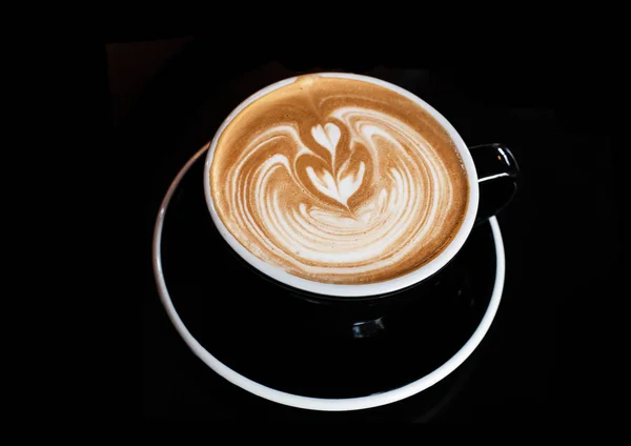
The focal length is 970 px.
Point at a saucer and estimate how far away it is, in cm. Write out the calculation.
Location: (310, 329)
Endpoints: (159, 285), (477, 345)
Size in pixels = sqrt((477 - 159)^2 + (345 - 285)^2) = 324 px
Real size ≈ 13.1 cm
Distance from the camera = focal length * real size / size in pixels = 970 * 13.1 / 324 = 39.2 cm
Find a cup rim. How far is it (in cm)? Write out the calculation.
Location: (351, 288)
Endpoints: (204, 189), (473, 219)
Size in pixels = sqrt((473 - 204)^2 + (219 - 189)^2) = 271 px
Real size ≈ 10.2 cm
Distance from the camera = focal length * real size / size in pixels = 970 * 10.2 / 271 = 36.5 cm
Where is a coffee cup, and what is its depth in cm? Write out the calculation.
Location: (348, 186)
Endpoints: (206, 177), (512, 196)
Size in pixels = sqrt((512 - 206)^2 + (196 - 177)^2) = 307 px
Real size ≈ 12.6 cm
Distance from the camera = focal length * real size / size in pixels = 970 * 12.6 / 307 = 39.8 cm
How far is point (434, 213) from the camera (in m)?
0.392
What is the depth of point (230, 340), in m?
0.392
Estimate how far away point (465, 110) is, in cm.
51.3
